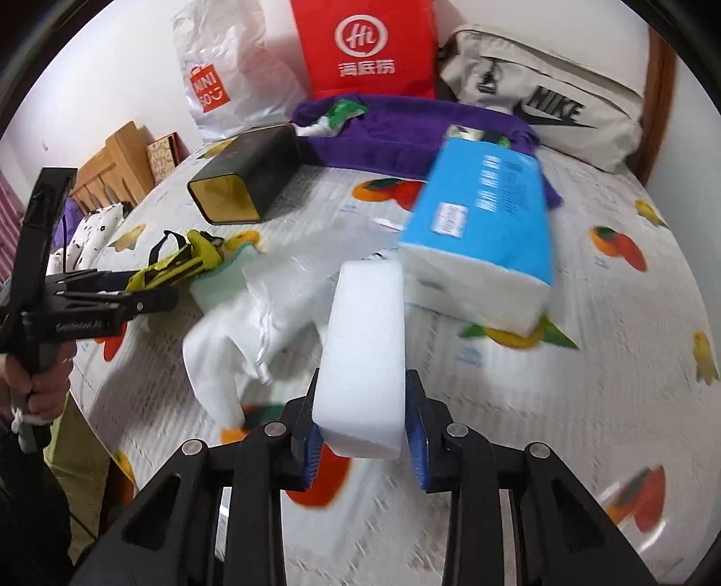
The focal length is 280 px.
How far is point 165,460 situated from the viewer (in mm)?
132

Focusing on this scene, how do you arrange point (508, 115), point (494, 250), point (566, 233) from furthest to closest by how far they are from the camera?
point (508, 115), point (566, 233), point (494, 250)

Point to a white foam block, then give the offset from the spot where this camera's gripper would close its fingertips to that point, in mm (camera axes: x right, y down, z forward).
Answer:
(365,355), offset (-2, -20, -37)

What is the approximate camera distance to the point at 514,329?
15.7 centimetres

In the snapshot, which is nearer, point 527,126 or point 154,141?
point 527,126

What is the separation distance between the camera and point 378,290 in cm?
10.8

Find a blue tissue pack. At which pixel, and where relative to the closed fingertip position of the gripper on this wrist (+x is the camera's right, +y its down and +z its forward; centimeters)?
(487,235), offset (6.3, -7.4, 0.5)

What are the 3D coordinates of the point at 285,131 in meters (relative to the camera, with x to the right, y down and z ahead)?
(-0.090, -0.195, 0.256)

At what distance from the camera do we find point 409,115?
36.8 centimetres

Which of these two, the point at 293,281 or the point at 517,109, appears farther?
the point at 517,109

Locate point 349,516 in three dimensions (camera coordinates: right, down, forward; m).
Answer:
(-0.009, 0.109, 0.114)

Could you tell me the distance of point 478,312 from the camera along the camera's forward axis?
159 millimetres

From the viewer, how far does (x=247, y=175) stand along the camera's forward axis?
0.703 feet

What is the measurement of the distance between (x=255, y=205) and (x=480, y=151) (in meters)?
0.206

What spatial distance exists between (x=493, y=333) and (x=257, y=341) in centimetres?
14.3

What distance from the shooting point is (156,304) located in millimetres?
165

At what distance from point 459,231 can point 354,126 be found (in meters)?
0.323

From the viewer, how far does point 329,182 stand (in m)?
0.279

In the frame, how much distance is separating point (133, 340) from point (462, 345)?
279 mm
